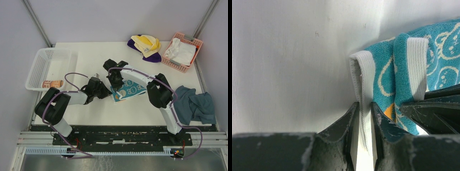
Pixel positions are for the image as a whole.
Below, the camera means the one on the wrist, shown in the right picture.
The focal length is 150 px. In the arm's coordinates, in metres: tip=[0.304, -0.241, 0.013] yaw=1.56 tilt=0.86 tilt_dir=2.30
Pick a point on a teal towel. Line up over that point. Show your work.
Teal towel: at (441, 53)
Going straight down, the gripper lands at: (361, 103)
Offset right in the image ≈ 0.117 m
Offset up in the image ≈ 0.041 m
Image right, in the arm's axes = (cos(yaw), sin(yaw)) = (cos(1.56), sin(1.56)) = (0.011, 1.000)
Image up, in the arm's axes = (-sin(yaw), cos(yaw)) = (-1.000, 0.011)
Move = offset right × image right + offset up × image up = 0.117 × (0.011, 1.000) + 0.041 × (-1.000, 0.011) = (-0.040, 0.117) m
Goal = tip + move = (0.304, -0.241) + (-0.040, 0.117) = (0.264, -0.124) m
Distance to move = √((-0.040)² + 0.117²) = 0.124 m
Lined up before the move (within 0.02 m)? 0.124 ≥ 0.02, so no
